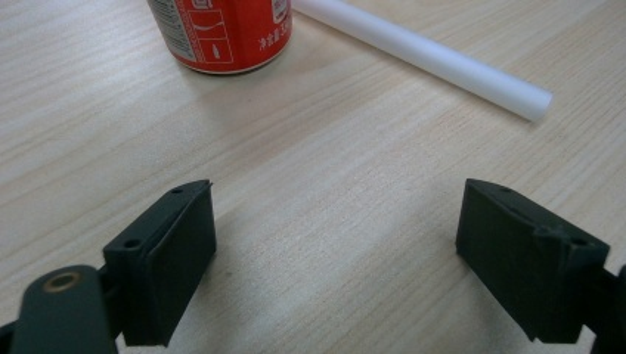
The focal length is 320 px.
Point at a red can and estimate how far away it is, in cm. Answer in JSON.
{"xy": [225, 34], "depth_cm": 11.9}
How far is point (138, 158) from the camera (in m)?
0.12
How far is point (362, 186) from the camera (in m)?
0.11
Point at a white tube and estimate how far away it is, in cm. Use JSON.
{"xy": [524, 99], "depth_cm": 12.7}
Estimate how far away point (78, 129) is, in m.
0.12
